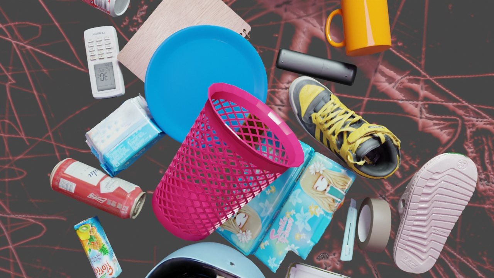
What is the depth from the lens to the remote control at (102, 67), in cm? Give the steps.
Opposite edges: (99, 26), (109, 97)
Actual size across the line of sight ~ 13.9 cm
Apparent size = sqrt((109 - 99)**2 + (97 - 26)**2) = 72 px
Focal length ~ 350 px
Distance from the camera = focal length * actual size / apparent size = 350 * 13.9 / 72 = 67.6 cm
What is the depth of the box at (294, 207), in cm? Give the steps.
Opposite edges: (334, 161), (245, 255)
Actual size across the line of sight ~ 23.3 cm
Apparent size = sqrt((334 - 245)**2 + (255 - 161)**2) = 129 px
Distance from the camera = focal length * actual size / apparent size = 350 * 23.3 / 129 = 63.2 cm
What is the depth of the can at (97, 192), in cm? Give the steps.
Opposite edges: (52, 170), (142, 207)
Actual size across the line of sight ~ 18.4 cm
Apparent size = sqrt((142 - 52)**2 + (207 - 170)**2) = 97 px
Distance from the camera = focal length * actual size / apparent size = 350 * 18.4 / 97 = 66.4 cm
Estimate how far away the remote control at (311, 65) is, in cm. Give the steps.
Opposite edges: (277, 57), (355, 76)
Actual size across the line of sight ~ 15.1 cm
Apparent size = sqrt((355 - 277)**2 + (76 - 57)**2) = 80 px
Distance from the camera = focal length * actual size / apparent size = 350 * 15.1 / 80 = 66.1 cm
